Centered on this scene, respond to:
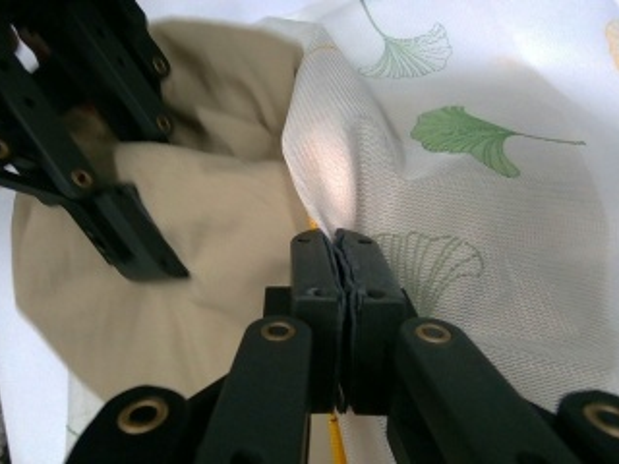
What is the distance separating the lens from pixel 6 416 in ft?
0.65

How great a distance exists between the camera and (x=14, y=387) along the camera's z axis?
0.20m

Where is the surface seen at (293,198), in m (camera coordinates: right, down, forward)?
(-0.007, -0.014, 0.174)

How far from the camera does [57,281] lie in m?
0.19

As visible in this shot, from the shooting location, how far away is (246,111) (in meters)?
0.19

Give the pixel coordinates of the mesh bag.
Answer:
(498, 194)

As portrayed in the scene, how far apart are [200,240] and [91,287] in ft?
0.20

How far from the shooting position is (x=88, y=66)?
0.15m

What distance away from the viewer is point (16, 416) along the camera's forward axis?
196 mm

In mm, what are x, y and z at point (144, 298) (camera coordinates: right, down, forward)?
(-72, 29, 179)

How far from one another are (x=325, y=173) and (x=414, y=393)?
0.11m

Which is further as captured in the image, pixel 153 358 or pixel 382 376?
pixel 153 358

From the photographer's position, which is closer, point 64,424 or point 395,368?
point 395,368

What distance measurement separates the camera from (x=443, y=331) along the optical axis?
0.245 ft

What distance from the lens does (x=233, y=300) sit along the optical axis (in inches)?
6.60

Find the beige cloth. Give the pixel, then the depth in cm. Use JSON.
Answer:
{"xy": [217, 223], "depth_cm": 16.6}

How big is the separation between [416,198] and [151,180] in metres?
0.10

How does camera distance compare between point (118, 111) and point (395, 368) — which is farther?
point (118, 111)

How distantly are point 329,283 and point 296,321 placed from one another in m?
0.01
